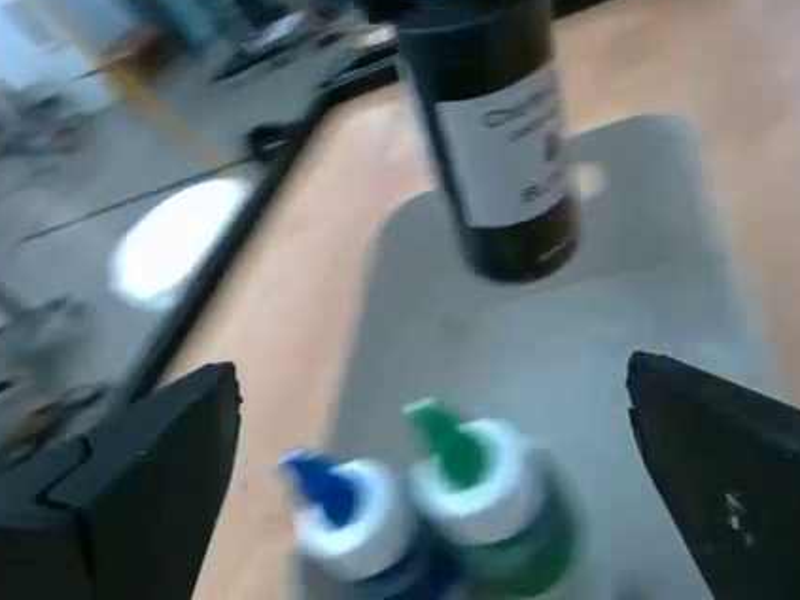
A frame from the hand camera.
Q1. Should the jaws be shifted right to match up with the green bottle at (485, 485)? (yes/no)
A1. yes

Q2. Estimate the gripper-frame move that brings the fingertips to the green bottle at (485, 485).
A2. 0.016 m right, then 0.044 m down, then 0.023 m forward

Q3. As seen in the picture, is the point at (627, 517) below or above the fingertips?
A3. below

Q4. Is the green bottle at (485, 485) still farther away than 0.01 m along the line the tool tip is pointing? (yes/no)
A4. yes

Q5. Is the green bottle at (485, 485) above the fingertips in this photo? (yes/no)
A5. no

